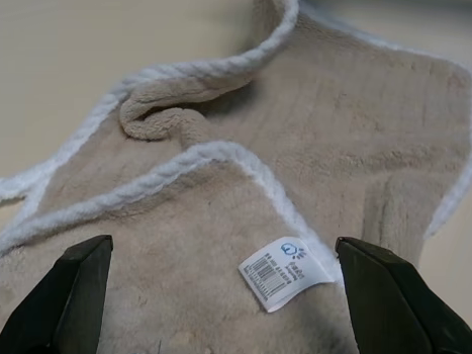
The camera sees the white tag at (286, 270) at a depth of 15.8 cm.
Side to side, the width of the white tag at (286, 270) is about 2.8 cm.
